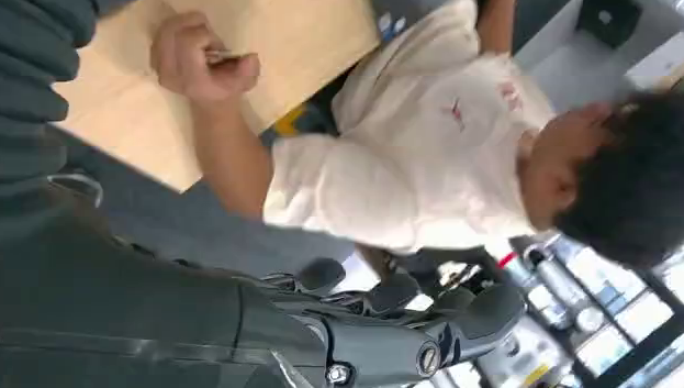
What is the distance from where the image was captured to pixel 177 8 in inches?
20.28

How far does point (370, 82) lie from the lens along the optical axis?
81.2 centimetres

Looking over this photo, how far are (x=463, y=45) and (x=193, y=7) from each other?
19.13 inches

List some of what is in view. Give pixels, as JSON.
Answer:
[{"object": "card", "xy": [230, 56]}]

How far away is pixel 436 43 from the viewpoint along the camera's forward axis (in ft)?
2.63

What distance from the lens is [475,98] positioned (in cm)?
78.9

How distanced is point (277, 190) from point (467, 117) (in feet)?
1.10

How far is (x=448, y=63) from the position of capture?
2.670 ft

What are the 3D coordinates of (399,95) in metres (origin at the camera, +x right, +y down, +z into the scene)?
(0.098, -0.167, 0.793)

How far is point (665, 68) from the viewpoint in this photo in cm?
231.6

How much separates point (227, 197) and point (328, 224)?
153 mm

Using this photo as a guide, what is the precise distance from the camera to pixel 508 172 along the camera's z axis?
750 mm

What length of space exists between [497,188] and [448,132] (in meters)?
0.12

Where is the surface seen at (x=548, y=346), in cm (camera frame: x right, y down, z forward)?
(77.7, 57.4, 173.1)

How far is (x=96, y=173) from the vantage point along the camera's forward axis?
1.83m
